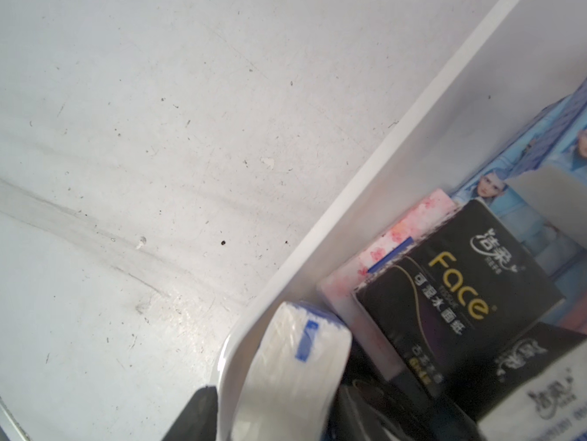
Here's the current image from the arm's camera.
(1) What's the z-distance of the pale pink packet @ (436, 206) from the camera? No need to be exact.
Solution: It's about 14 cm away.
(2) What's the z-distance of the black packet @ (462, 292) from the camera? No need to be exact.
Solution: It's about 11 cm away.
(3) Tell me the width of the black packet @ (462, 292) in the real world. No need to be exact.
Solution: That'd be about 6 cm.
